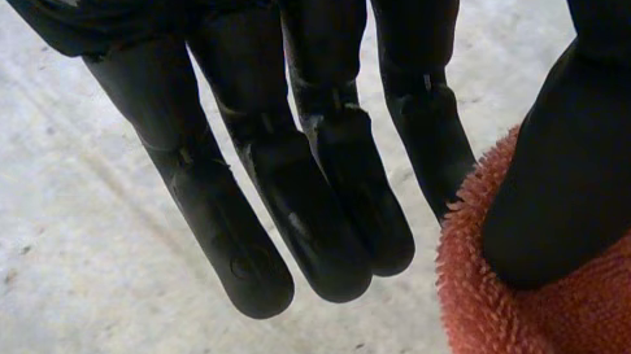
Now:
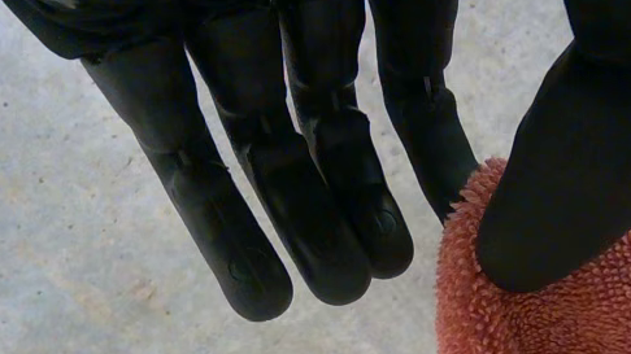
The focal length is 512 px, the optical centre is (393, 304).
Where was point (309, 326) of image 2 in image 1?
out of view
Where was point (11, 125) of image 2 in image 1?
out of view
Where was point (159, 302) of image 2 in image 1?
out of view
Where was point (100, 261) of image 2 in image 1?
out of view
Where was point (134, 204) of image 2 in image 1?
out of view
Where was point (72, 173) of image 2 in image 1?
out of view
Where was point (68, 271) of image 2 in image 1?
out of view
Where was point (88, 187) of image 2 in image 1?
out of view
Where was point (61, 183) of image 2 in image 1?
out of view
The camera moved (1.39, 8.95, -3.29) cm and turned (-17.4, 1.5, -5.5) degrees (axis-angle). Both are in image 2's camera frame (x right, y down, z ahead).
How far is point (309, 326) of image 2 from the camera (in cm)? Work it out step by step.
Same point in image 1: out of view, so can't triangulate
Depth ≈ 65.1 cm
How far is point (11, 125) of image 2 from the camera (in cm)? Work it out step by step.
Same point in image 1: out of view, so can't triangulate
Depth ≈ 57.9 cm
